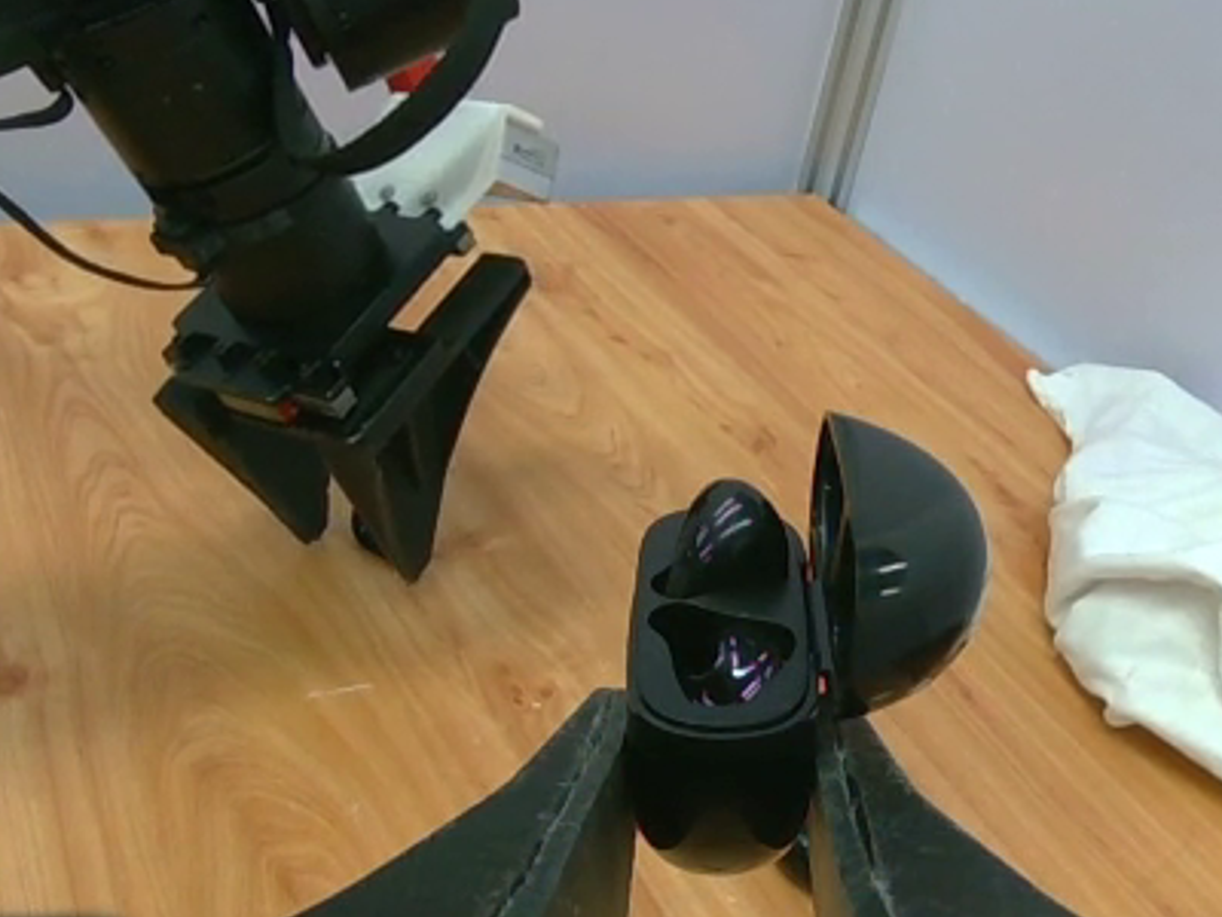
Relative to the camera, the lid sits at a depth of 5.0 inches.
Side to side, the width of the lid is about 0.8 inches.
